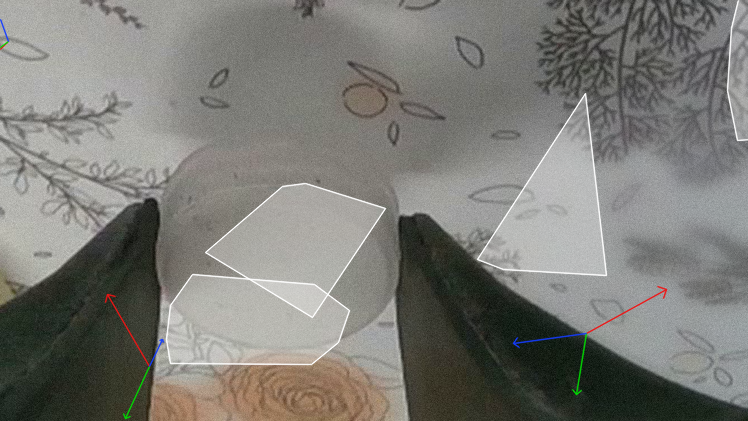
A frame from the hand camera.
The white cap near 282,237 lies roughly 16 millimeters from the fingertips.
